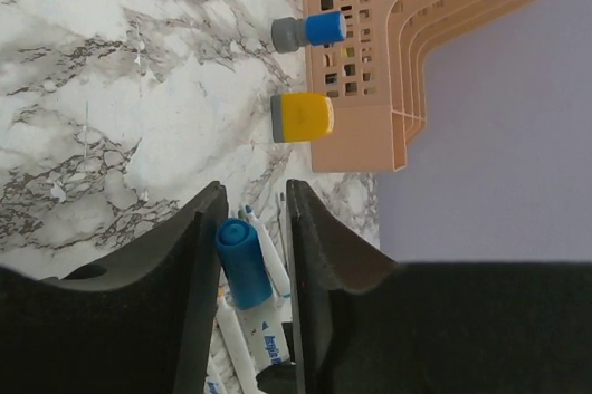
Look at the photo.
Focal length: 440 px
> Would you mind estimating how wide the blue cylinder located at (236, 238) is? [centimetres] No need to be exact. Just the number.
1
